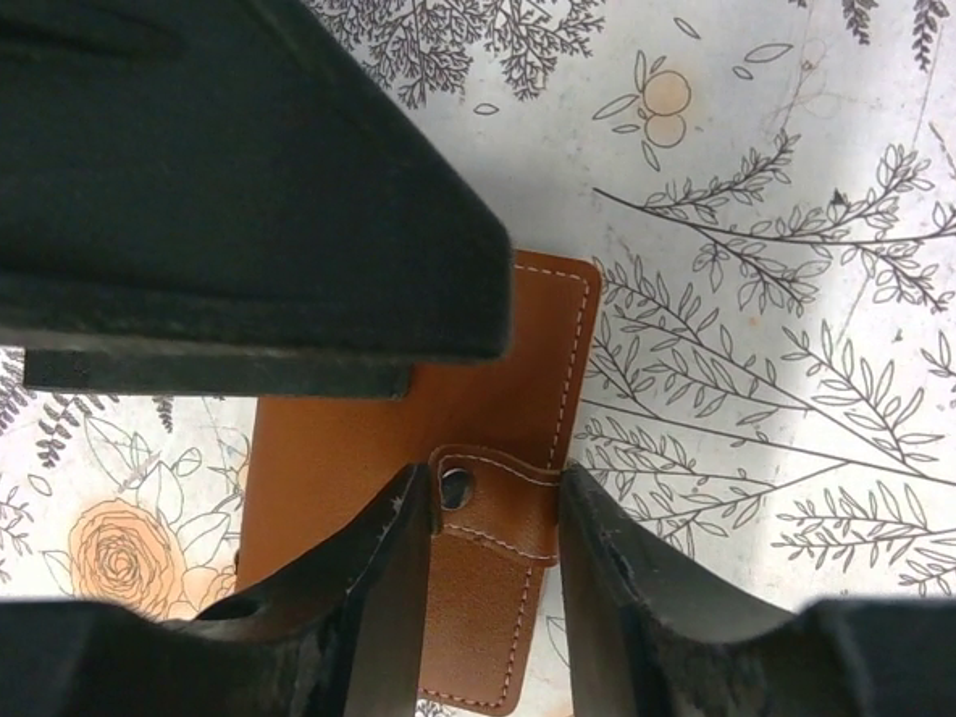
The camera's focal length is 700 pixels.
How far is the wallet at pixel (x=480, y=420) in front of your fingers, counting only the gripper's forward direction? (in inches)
0.4
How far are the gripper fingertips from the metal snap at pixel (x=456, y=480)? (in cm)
0.8
